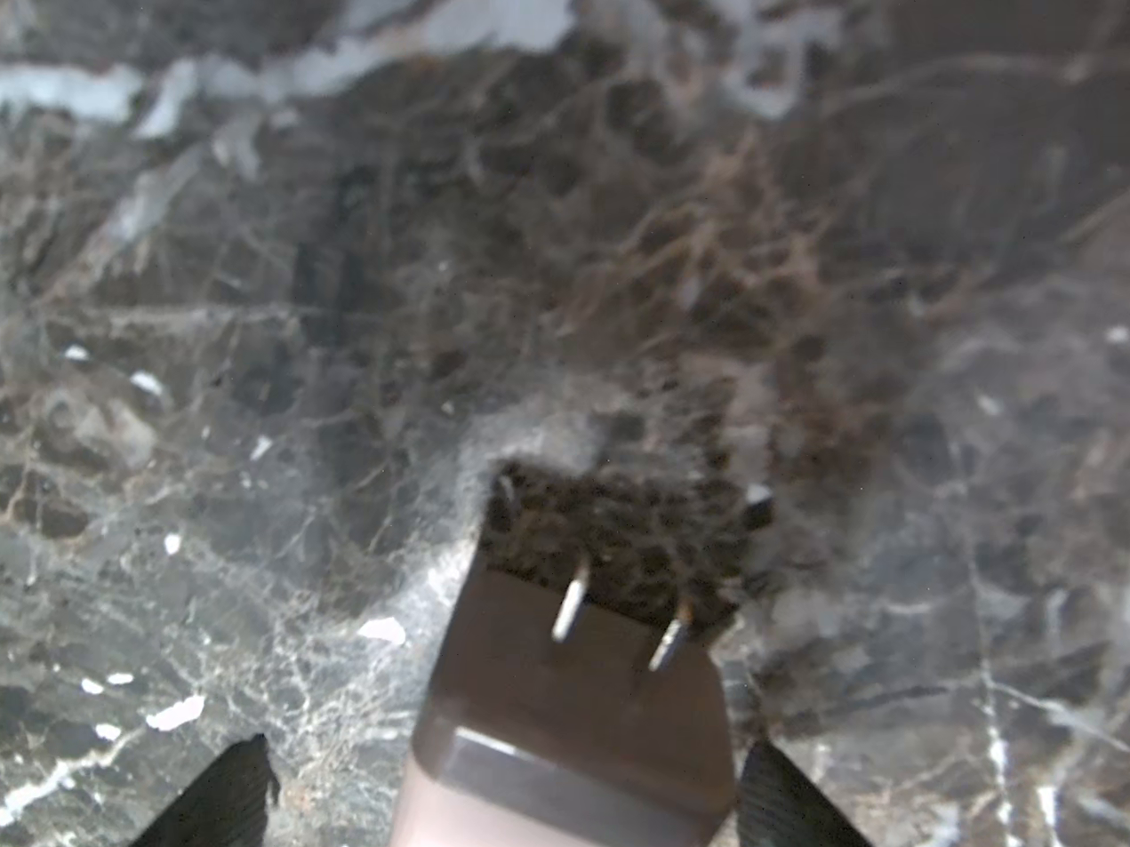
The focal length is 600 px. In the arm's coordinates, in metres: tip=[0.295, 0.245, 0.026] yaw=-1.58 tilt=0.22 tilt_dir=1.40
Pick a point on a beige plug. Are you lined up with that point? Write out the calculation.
Beige plug: pixel (564, 730)
Where the gripper would land: (501, 755)
Gap right in the picture: about 0.010 m
Gap up in the picture: about 0.020 m
Picture right, in the arm's axes = (cos(yaw), sin(yaw)) = (cos(-1.58), sin(-1.58)) = (-0.009, -1.000)
Picture up, in the arm's axes = (-sin(yaw), cos(yaw)) = (1.000, -0.009)
Move = gap right * picture right + gap up * picture up = 0.010 * (-0.009, -1.000) + 0.020 * (1.000, -0.009) = (0.020, -0.010) m
New position = tip + move = (0.295, 0.245) + (0.020, -0.010) = (0.315, 0.235) m
Length of the move = sqrt(0.020^2 + (-0.010)^2) = 0.022 m
Lined up (within 0.02 m)? 0.022 >= 0.02, so no
